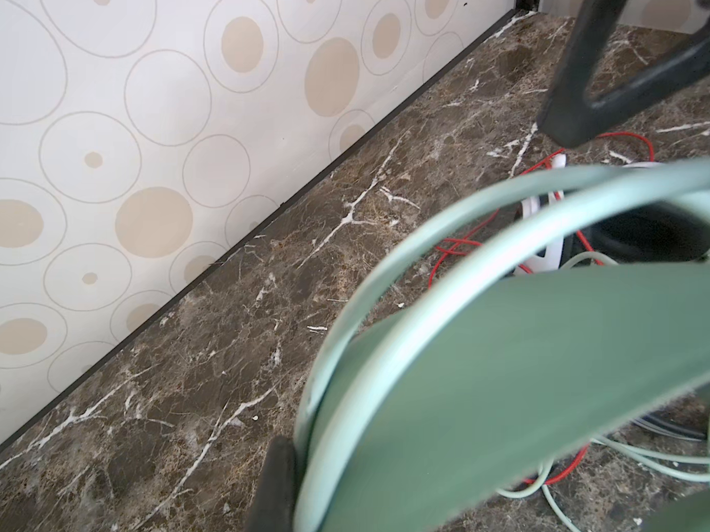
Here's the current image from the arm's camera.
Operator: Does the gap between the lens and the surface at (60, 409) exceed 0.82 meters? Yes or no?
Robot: No.
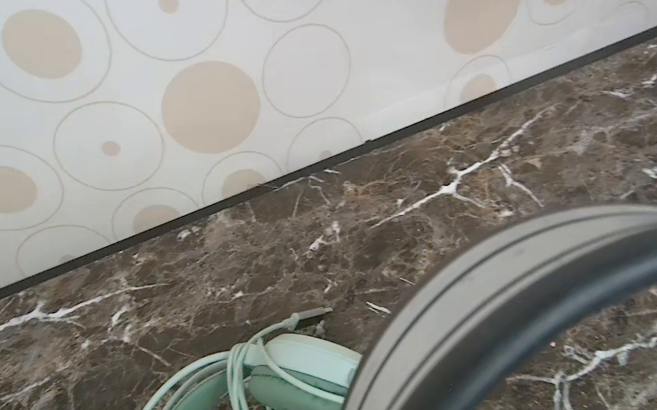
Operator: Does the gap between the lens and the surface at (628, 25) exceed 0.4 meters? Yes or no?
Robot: Yes.
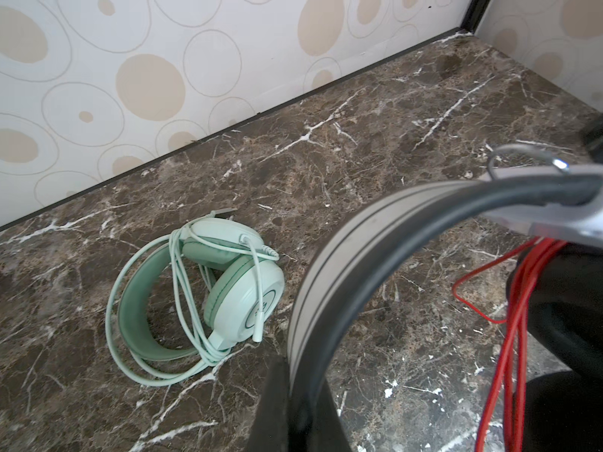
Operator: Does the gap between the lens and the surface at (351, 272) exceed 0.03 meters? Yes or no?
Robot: Yes.
